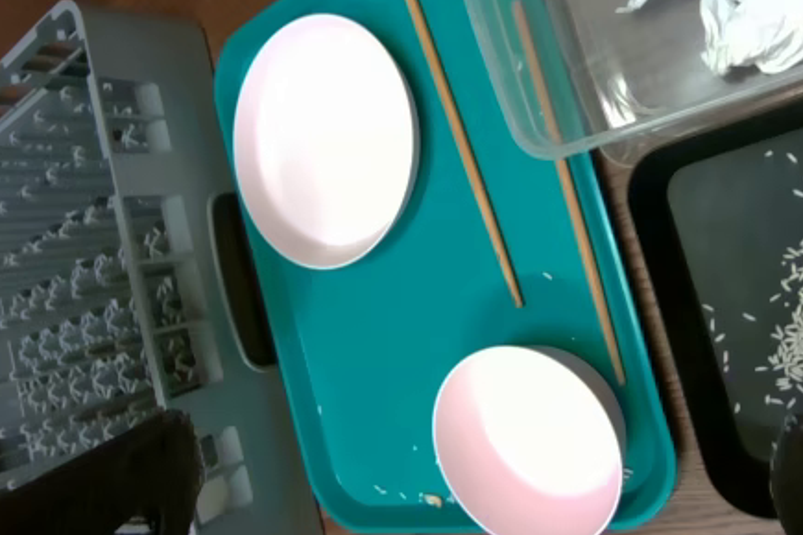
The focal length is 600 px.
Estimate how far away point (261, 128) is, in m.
0.484
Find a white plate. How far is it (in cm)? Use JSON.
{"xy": [327, 133], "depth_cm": 45.6}
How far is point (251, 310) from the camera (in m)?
0.501
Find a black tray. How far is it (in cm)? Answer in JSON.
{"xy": [720, 216], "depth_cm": 32.0}
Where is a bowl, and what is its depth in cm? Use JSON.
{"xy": [528, 423], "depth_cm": 37.7}
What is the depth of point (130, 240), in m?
0.437
